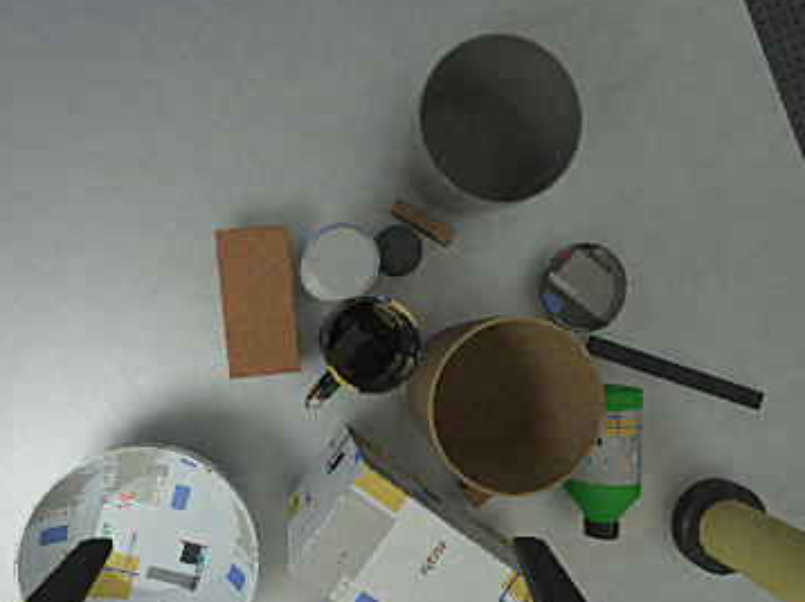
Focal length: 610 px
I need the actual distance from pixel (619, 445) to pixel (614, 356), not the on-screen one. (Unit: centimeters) About 10 cm
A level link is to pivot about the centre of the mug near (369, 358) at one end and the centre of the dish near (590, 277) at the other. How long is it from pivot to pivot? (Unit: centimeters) About 21 cm
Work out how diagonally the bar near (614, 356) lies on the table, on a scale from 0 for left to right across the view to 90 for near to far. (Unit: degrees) About 18 degrees
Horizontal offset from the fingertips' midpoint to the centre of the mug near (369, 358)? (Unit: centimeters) About 7 cm
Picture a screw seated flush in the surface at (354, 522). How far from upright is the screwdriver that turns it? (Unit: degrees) About 0 degrees
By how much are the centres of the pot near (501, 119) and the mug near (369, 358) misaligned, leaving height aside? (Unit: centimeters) About 20 cm
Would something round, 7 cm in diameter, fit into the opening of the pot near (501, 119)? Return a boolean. True
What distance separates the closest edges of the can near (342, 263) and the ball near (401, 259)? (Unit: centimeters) About 1 cm
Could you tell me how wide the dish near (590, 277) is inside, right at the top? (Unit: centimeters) About 8 cm
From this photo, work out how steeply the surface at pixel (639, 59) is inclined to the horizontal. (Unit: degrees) About 0 degrees
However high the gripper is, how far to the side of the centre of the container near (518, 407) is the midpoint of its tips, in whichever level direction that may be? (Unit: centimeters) About 16 cm
